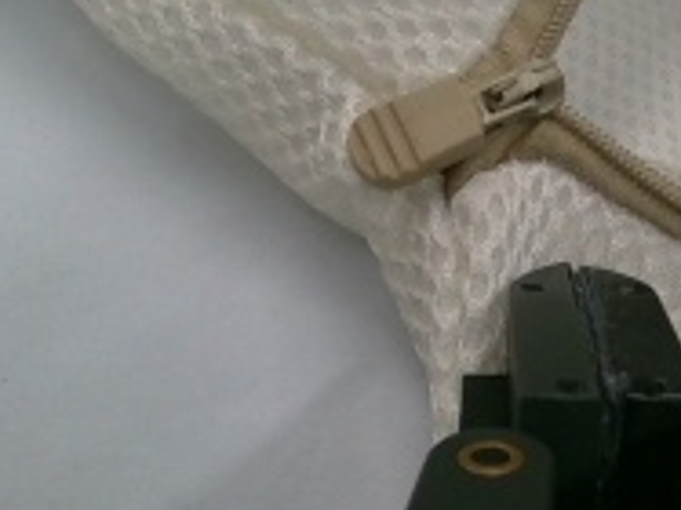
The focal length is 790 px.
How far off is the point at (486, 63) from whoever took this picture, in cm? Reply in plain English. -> Maybe 9.9 cm.
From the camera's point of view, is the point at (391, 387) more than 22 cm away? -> no
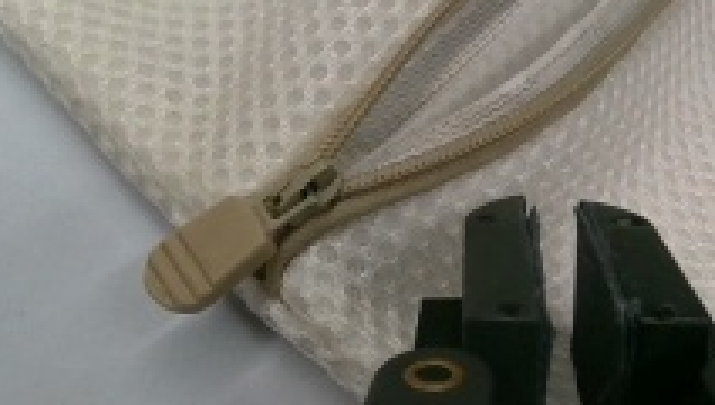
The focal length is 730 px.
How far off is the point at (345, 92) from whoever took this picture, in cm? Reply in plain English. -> Maybe 10.0 cm.
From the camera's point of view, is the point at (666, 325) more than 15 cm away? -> no
